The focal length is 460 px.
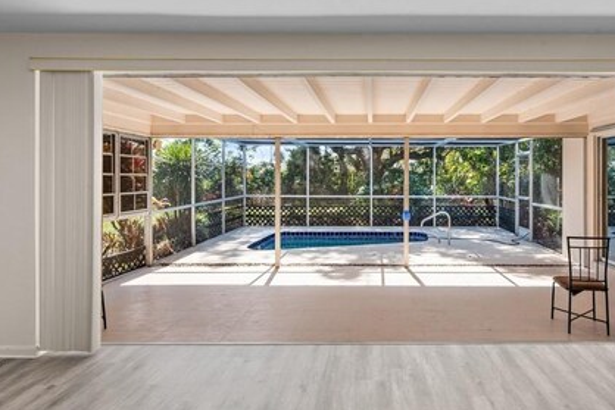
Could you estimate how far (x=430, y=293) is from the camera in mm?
5475

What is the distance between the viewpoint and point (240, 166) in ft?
38.2

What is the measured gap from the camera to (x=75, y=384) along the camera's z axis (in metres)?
3.31

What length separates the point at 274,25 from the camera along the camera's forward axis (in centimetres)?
337

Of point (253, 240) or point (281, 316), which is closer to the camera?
point (281, 316)

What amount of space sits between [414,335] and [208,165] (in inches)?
278

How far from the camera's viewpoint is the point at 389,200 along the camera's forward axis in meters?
11.5

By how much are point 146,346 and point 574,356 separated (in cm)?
341

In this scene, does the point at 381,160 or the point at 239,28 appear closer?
the point at 239,28

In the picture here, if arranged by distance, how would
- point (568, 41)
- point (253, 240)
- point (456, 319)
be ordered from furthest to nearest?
point (253, 240) > point (456, 319) > point (568, 41)

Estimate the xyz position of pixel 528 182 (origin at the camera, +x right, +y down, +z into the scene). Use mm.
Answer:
(4726, -473, 9546)

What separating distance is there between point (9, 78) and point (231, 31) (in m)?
1.77

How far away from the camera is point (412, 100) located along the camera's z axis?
550 cm

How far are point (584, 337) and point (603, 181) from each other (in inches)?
151

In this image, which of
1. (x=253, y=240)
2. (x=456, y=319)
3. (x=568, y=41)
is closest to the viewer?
(x=568, y=41)

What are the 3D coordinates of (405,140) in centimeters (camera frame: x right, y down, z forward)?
(158, -104, 729)

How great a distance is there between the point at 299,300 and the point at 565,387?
9.49 ft

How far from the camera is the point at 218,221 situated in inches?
416

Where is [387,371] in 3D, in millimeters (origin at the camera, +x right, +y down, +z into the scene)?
(578, 1174, 3332)

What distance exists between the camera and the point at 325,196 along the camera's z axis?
38.1ft

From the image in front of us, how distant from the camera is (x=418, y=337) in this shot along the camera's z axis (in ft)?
13.1

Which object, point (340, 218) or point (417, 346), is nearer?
point (417, 346)

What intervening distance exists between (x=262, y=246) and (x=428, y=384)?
6974 mm
